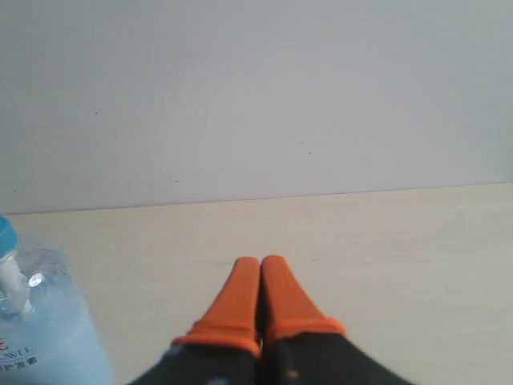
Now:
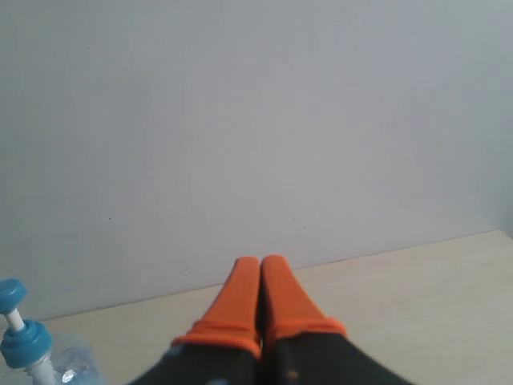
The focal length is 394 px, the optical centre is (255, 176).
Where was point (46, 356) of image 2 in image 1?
[11, 255]
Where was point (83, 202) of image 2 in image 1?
[63, 91]
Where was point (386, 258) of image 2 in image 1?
[386, 197]
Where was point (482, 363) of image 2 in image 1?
[475, 313]
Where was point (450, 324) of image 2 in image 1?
[445, 270]
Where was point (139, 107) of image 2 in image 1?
out of view
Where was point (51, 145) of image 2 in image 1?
[28, 16]
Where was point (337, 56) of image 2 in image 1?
out of view
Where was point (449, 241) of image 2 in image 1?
[453, 188]
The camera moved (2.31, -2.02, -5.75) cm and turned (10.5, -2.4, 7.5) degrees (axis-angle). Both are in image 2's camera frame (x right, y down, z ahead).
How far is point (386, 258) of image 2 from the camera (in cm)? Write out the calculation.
In image 1: (386, 197)
Lens distortion: small
With the camera's turn undone = (386, 197) rotated by (-10.5, 2.4, -7.5) degrees = (414, 252)
Shift in x = 414 - 386 = 28 px
Pixels from centre = 414 - 255 = 159 px
Depth = (focal length · move right - pixels from centre · move ahead) / shift = (394 · 2.31 - 159 · (-5.75)) / 28 = (910.14 - (-914.25)) / 28 = 1824.39 / 28 = 65.2 cm
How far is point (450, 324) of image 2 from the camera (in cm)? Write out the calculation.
In image 1: (445, 270)
Lens distortion: small
With the camera's turn undone = (445, 270) rotated by (-10.5, 2.4, -7.5) degrees = (494, 324)
Shift in x = 494 - 450 = 44 px
Pixels from centre = 494 - 255 = 239 px
Depth = (focal length · move right - pixels from centre · move ahead) / shift = (394 · 2.31 - 239 · (-5.75)) / 44 = (910.14 - (-1374.25)) / 44 = 2284.39 / 44 = 51.9 cm
